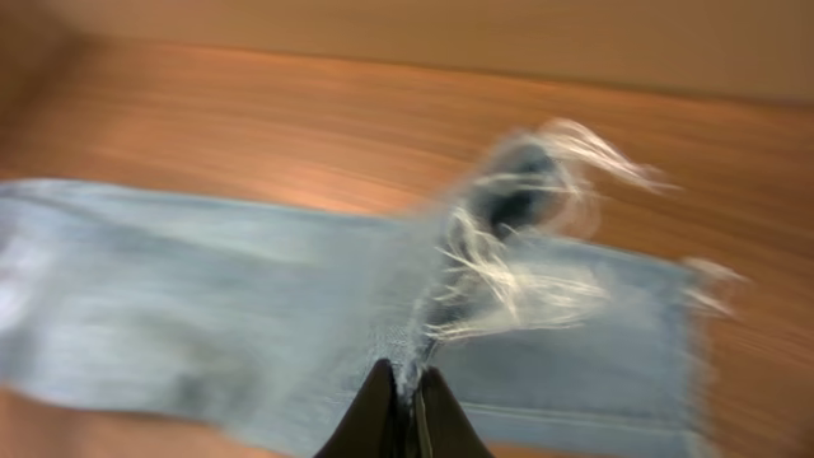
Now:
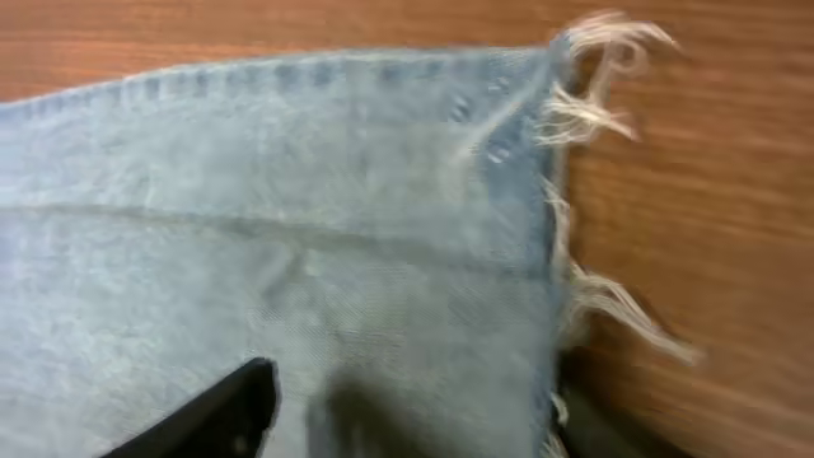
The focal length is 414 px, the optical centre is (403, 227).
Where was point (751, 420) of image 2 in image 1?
[762, 418]
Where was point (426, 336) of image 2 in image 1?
[620, 374]
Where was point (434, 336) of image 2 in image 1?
[624, 374]
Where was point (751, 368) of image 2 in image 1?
[762, 398]
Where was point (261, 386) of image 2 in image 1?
on the gripper
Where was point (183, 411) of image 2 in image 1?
on the gripper
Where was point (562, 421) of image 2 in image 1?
on the gripper
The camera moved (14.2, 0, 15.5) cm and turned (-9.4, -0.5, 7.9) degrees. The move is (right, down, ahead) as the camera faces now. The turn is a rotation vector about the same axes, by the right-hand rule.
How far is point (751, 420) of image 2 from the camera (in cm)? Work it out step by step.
Match in image 1: (762, 418)
Lens distortion: small
With the camera's turn undone = (762, 418) rotated by (9.4, 0.5, -7.9) degrees = (768, 294)
Shift in y = 294 - 420 = -126 px
Pixels from centre = 294 - 227 = 67 px
Depth = (focal length * move down - pixels from centre * move ahead) / shift = (414 * 0 - 67 * 15.5) / (-126) = (0 - 1038.5) / (-126) = -1038.5 / (-126) = 8.2 cm
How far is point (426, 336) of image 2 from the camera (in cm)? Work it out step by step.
Match in image 1: (620, 374)
Lens distortion: small
With the camera's turn undone = (620, 374) rotated by (9.4, 0.5, -7.9) degrees = (629, 272)
Shift in x = 629 - 426 = 203 px
Pixels from centre = 629 - 403 = 226 px
Depth = (focal length * move right - pixels from centre * move ahead) / shift = (414 * 14.2 - 226 * 15.5) / 203 = (5878.8 - 3503) / 203 = 2375.8 / 203 = 11.7 cm
